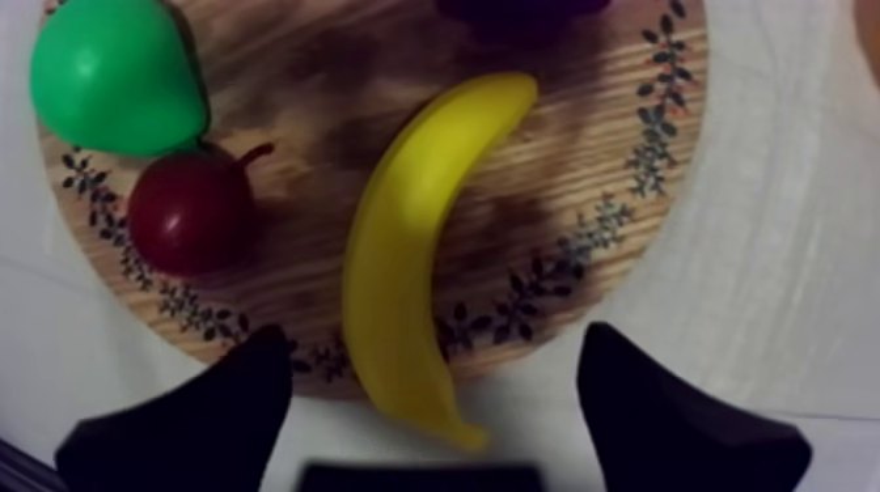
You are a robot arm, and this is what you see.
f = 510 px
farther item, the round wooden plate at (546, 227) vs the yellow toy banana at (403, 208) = The round wooden plate.
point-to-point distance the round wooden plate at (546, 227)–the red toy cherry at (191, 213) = 133 millimetres.
